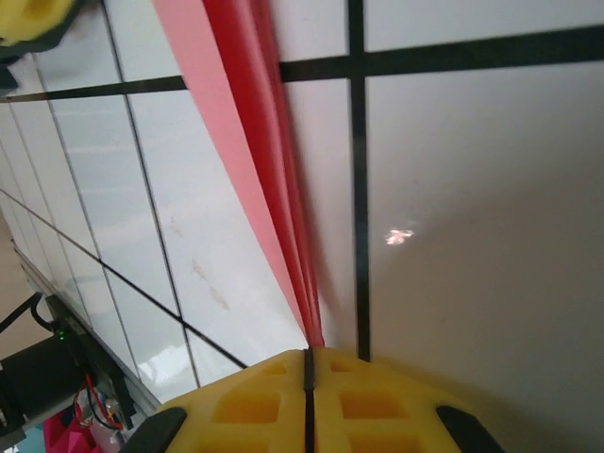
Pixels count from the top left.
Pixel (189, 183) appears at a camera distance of 122 mm.
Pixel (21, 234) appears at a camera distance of 469 mm.
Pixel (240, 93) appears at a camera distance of 82 mm.
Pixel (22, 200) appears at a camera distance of 373 mm.
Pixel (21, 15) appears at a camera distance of 96 mm.
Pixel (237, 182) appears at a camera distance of 96 mm.
